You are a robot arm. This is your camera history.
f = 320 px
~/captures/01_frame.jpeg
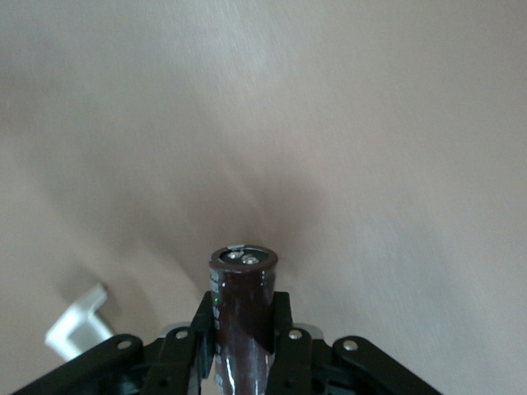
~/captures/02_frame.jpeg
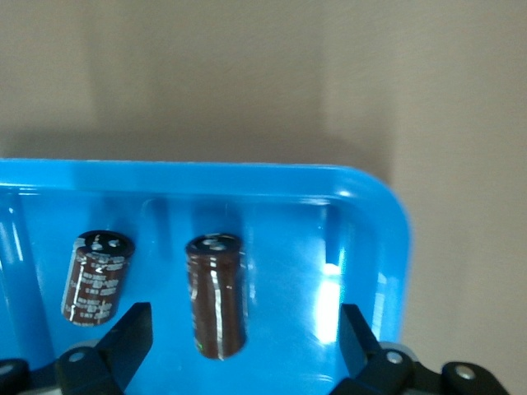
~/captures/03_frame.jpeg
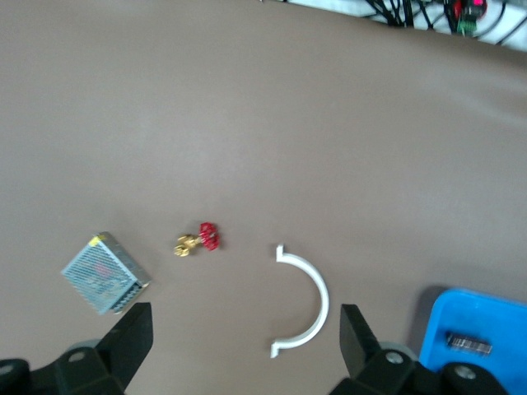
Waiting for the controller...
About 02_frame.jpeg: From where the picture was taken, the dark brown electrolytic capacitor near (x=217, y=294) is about 158 millimetres away.
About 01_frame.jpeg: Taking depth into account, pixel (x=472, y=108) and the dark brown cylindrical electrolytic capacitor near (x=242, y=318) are 144 millimetres apart.
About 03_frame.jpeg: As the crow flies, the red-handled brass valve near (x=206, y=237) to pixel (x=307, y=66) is 347 millimetres.
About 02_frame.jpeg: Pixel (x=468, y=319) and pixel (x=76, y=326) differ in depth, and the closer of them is pixel (x=468, y=319).
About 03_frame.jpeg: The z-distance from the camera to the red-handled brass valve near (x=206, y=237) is 543 millimetres.
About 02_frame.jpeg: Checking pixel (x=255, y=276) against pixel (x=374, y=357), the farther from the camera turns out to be pixel (x=255, y=276).
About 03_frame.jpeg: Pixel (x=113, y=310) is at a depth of 595 millimetres.
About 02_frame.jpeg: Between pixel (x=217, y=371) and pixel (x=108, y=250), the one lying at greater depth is pixel (x=217, y=371).
